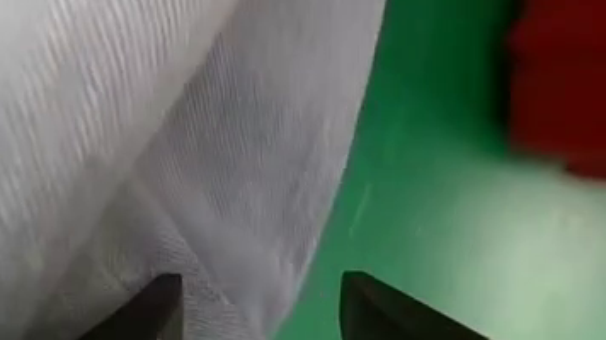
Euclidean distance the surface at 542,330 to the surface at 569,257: 3cm.
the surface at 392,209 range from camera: 19cm.
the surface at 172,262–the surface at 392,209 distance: 9cm.
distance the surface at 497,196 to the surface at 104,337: 18cm.
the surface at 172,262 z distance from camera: 12cm.
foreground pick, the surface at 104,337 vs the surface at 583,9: The surface at 104,337.
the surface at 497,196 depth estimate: 22cm.
